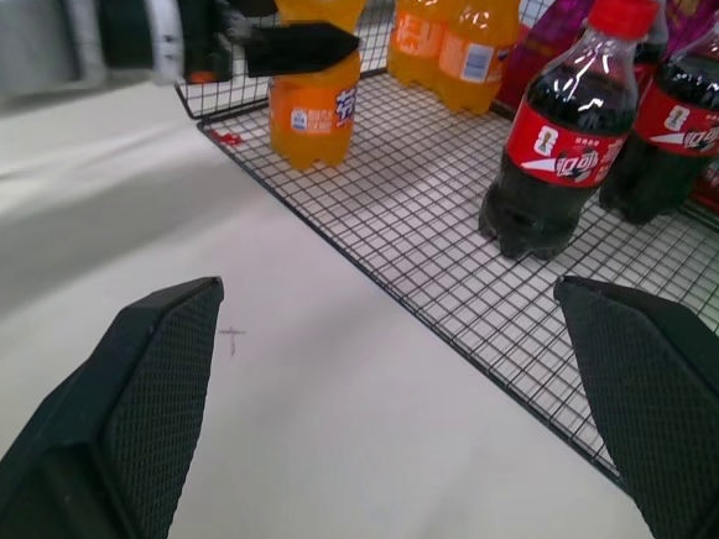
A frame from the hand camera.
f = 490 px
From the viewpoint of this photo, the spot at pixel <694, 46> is 12.3 inches away.
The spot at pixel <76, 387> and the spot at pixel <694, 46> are 15.2 inches apart.
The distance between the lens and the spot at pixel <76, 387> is 2.4 inches.
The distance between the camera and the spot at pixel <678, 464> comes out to 2.7 inches.
